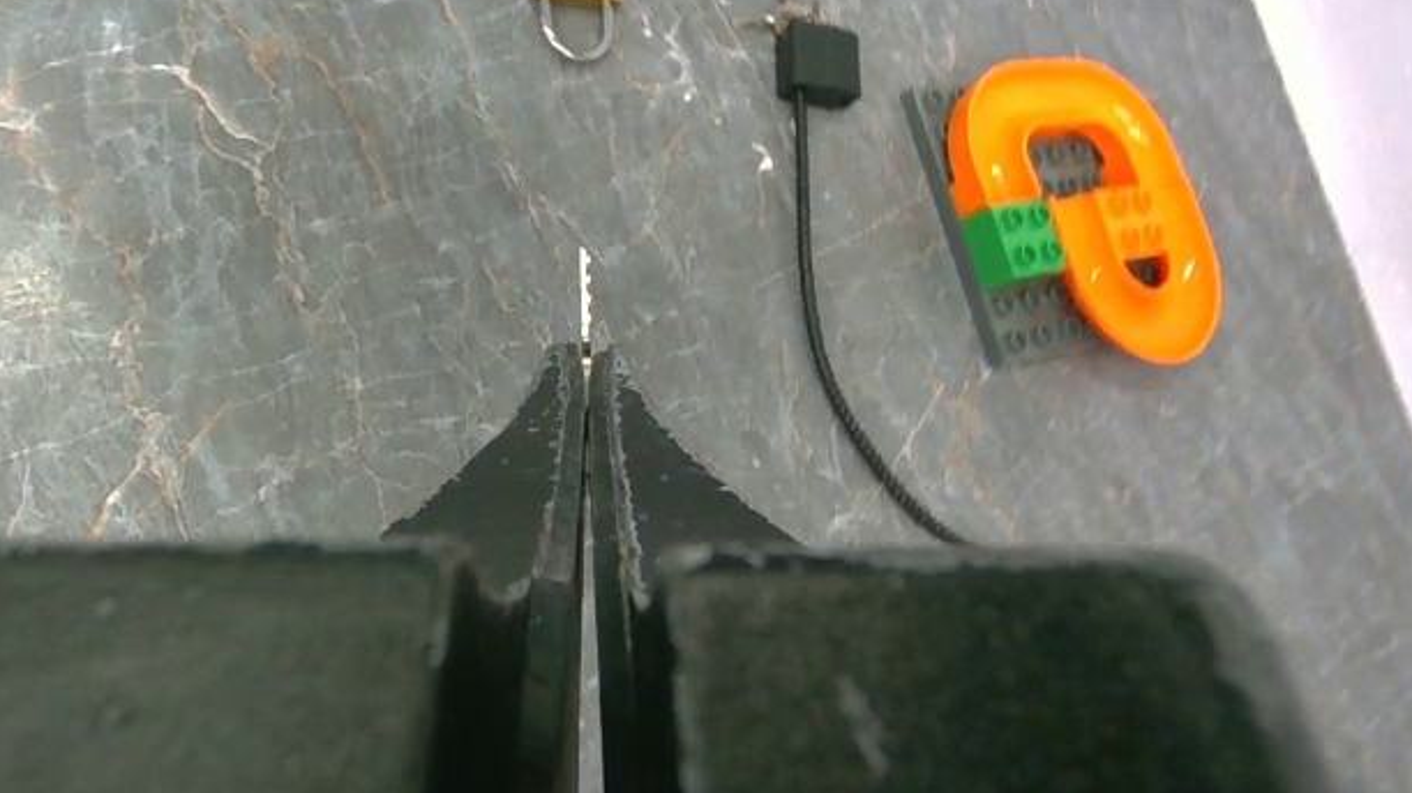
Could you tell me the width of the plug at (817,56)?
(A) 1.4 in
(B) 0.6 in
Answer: A
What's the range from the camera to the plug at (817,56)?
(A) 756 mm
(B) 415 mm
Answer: B
